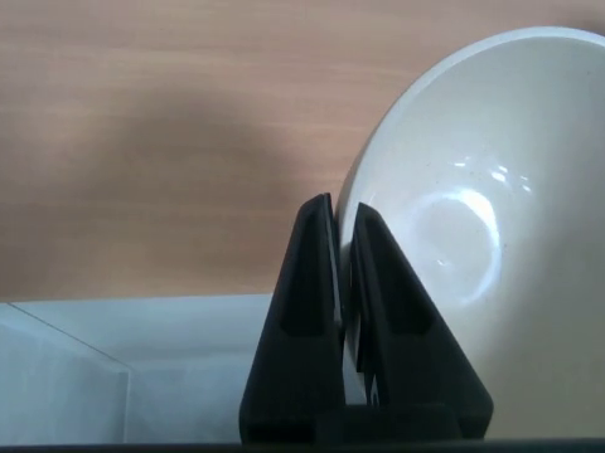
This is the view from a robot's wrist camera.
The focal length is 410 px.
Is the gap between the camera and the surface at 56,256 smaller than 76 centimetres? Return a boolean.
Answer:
True
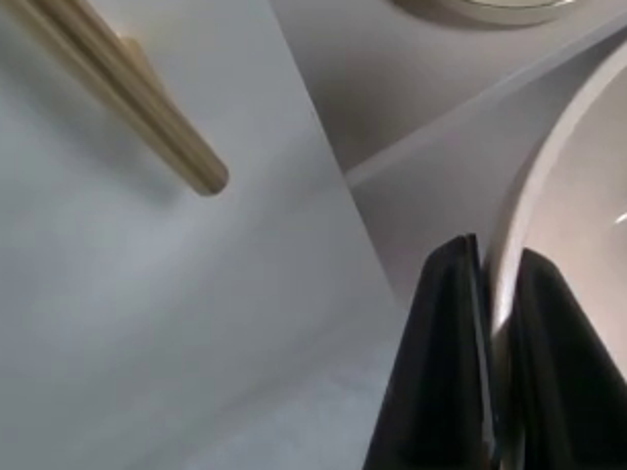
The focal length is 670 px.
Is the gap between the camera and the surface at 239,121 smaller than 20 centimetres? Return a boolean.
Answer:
False
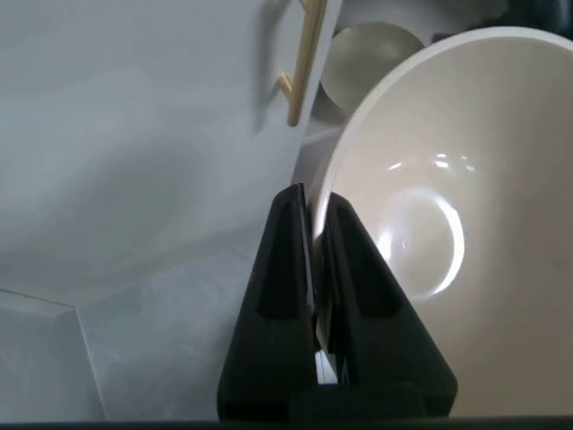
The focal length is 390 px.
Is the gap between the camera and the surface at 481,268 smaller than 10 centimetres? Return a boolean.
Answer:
False
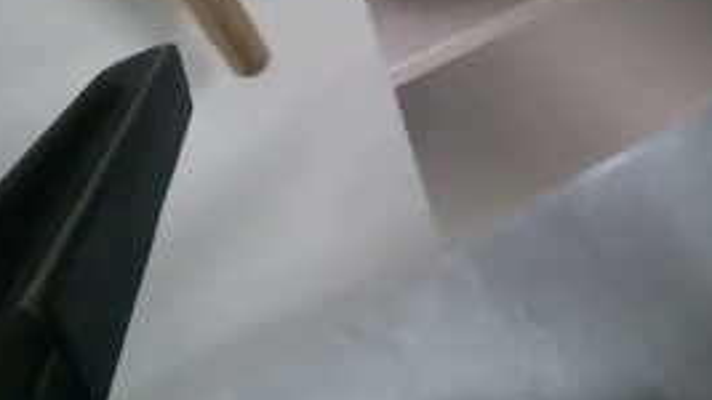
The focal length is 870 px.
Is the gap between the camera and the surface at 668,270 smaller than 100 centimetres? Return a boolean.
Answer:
True
